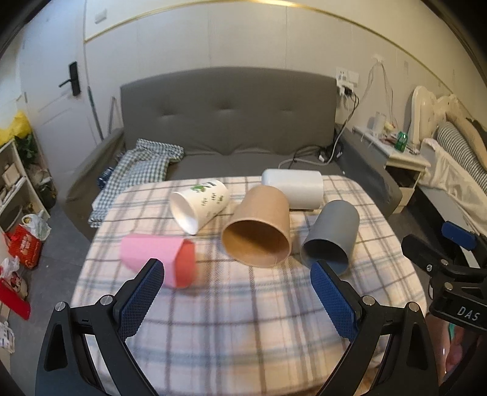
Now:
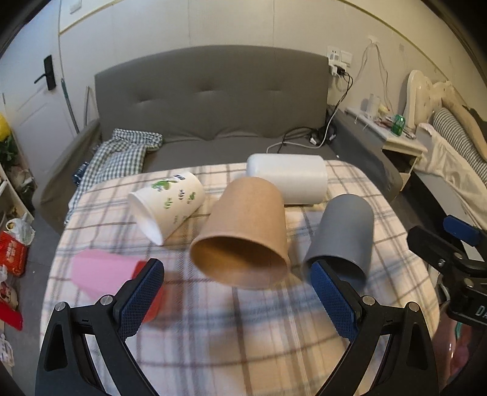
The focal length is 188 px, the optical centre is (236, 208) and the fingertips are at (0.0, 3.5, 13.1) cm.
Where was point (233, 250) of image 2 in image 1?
[252, 236]
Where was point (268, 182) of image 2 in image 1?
[278, 190]
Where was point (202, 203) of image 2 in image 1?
[226, 205]
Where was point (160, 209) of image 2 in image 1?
[199, 205]
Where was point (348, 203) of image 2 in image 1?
[338, 206]
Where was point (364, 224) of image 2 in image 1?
[351, 221]
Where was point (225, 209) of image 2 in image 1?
[247, 206]
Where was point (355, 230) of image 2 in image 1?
[343, 225]
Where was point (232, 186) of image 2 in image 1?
[251, 191]
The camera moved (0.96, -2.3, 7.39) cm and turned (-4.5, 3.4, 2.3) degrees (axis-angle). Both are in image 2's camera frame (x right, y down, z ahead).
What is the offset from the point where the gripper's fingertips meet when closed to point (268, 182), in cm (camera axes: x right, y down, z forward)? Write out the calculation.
Match in image 1: (278, 190)
Lens distortion: small
Without the rotation = (278, 190) rotated by (4.5, -3.4, -2.3) degrees = (266, 174)
Parallax in y = 174 - 182 = -8 px, too small to triangulate
Depth ~ 19.1 cm
Right of the camera = (x - centre x) * depth / focal length = (268 - 236) * 19.1 / 188 = 3.3 cm
Down from the camera = (y - centre y) * depth / focal length = (182 - 208) * 19.1 / 188 = -2.6 cm
From the fingertips = (right, down, depth) - fingertips = (3.3, -2.6, 19.1) - (0.0, 3.5, 13.1) = (3.3, -6.1, 6.0) cm
If I closed now, would that point be between the fingertips? no
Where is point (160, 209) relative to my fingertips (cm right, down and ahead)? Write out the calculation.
Match in image 1: (199, 205)
Lens distortion: too large to triangulate
Depth ~ 18.2 cm
Right of the camera ~ -7.8 cm
Down from the camera ~ 0.1 cm
From the fingertips = (right, down, depth) - fingertips = (-7.8, 0.1, 18.2) - (0.0, 3.5, 13.1) = (-7.8, -3.4, 5.1) cm
If I closed now, would that point be between the fingertips? no
